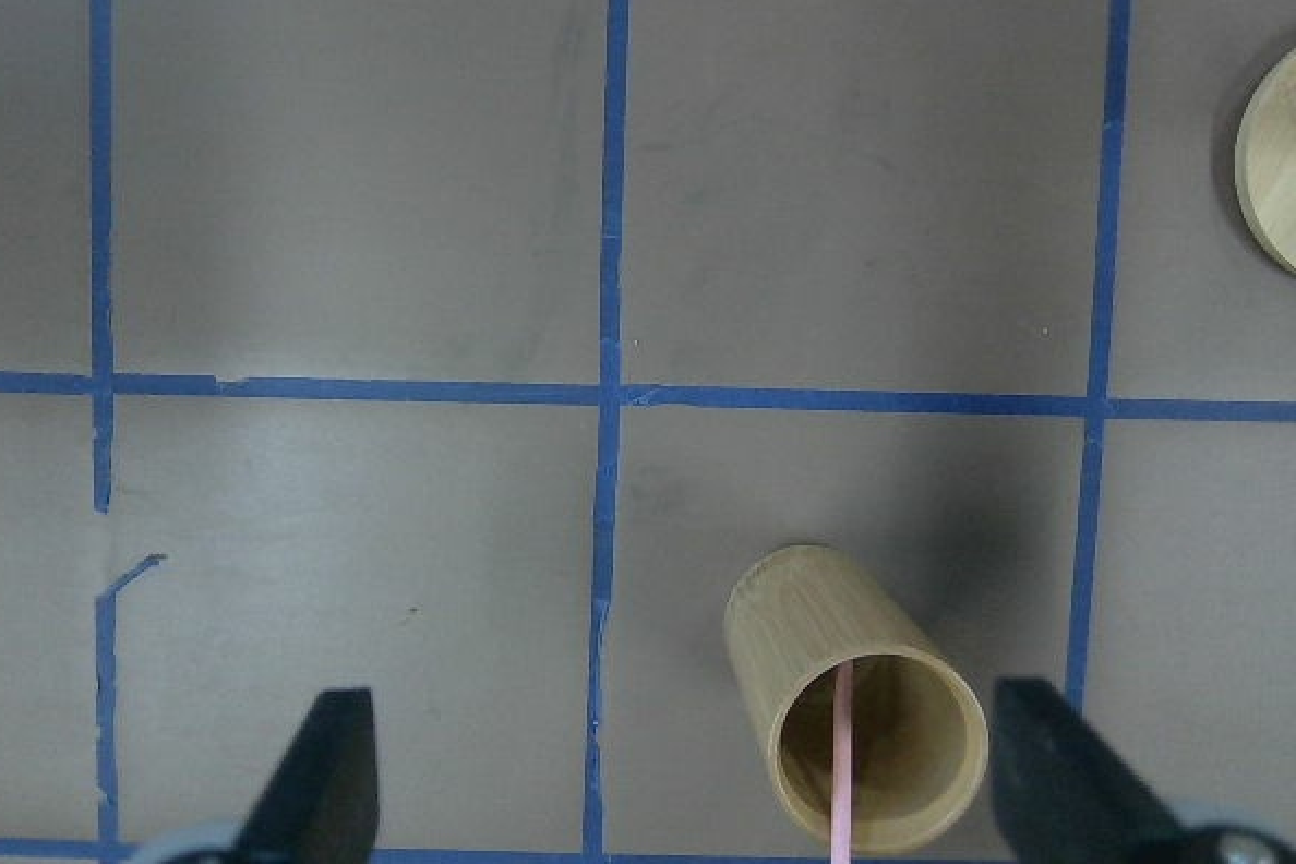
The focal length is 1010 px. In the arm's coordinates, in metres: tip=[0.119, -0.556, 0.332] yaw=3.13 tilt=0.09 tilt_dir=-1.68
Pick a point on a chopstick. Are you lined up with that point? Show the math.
Chopstick: pixel (843, 777)
Going straight down, the gripper lands at: (624, 444)
Offset right in the image ≈ 0.080 m
Offset up in the image ≈ -0.120 m
Image right, in the arm's axes = (cos(yaw), sin(yaw)) = (cos(3.13), sin(3.13)) = (-1.000, 0.012)
Image up, in the arm's axes = (-sin(yaw), cos(yaw)) = (-0.012, -1.000)
Move = offset right × image right + offset up × image up = 0.080 × (-1.000, 0.012) + (-0.120) × (-0.012, -1.000) = (-0.079, 0.121) m
New position = tip + move = (0.119, -0.556) + (-0.079, 0.121) = (0.040, -0.435) m
Distance to move = √((-0.079)² + 0.121²) = 0.145 m
Lined up (within 0.02 m)? 0.145 ≥ 0.02, so no
